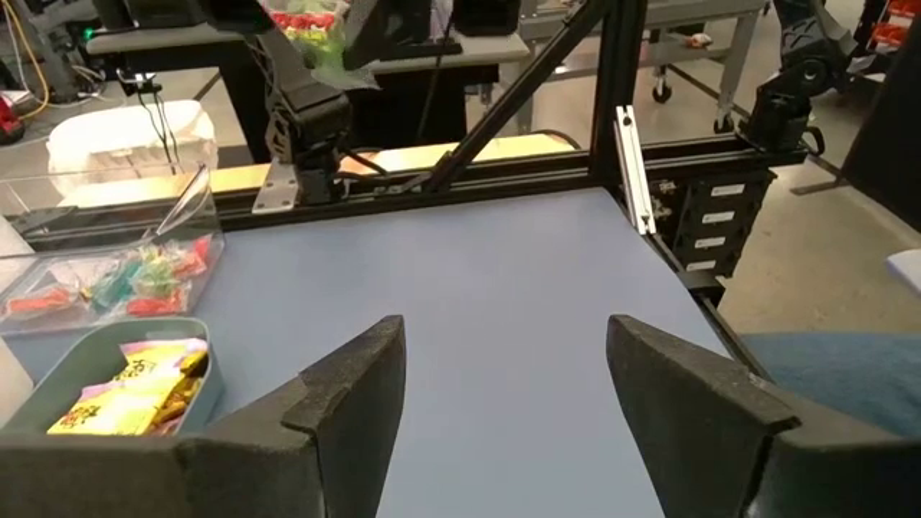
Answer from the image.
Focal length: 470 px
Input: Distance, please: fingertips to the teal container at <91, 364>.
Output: around 39.4 centimetres
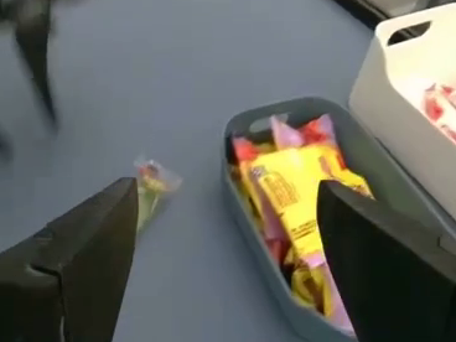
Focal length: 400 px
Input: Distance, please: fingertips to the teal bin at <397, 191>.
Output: around 19.6 centimetres
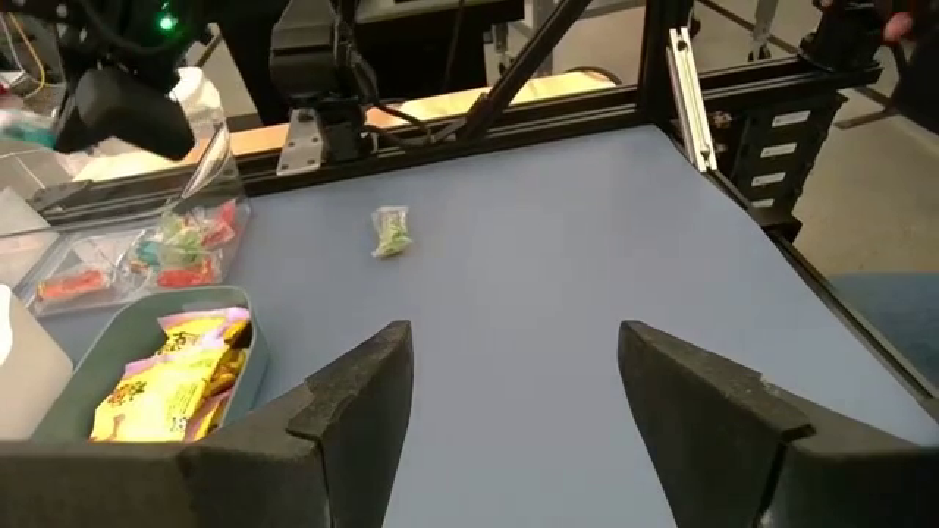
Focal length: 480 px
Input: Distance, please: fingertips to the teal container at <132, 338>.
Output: around 35.2 centimetres
